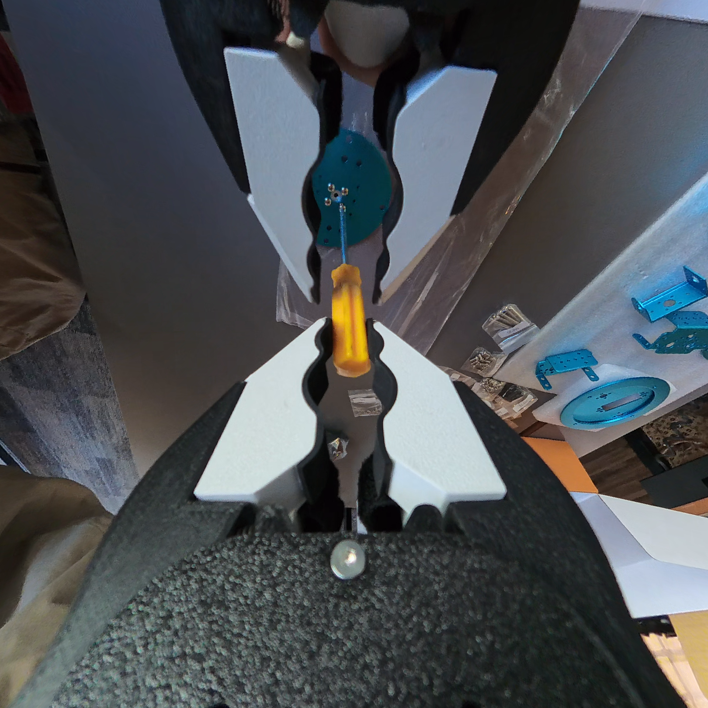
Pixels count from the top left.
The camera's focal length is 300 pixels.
1. Is it the case that the surface at [353, 305] is closer to the camera than the surface at [300, 236]? Return a boolean.
false
2. quick q: the teal disc near [356, 199] under 110 millimetres from the cam? Return a boolean.
false
3. Which is nearer in depth, the yellow screwdriver near [350, 337] or the surface at [697, 436]?
yellow screwdriver near [350, 337]
4. What is the distance between the camera and the surface at [369, 374]? Report lengths in millimeters.
364
5. Let me know the depth of the surface at [607, 377]. Report lengths in millimeters.
359
6. Can you tell how far the surface at [44, 267] is from the camera? Report lengths in millimeters.
352
7. What is the distance between the camera and the surface at [311, 321]? Report lengths in millimeters.
305
8. how far is it the teal disc near [356, 199] to the yellow screwdriver near [350, 337]
Report lengths in millimeters.
137
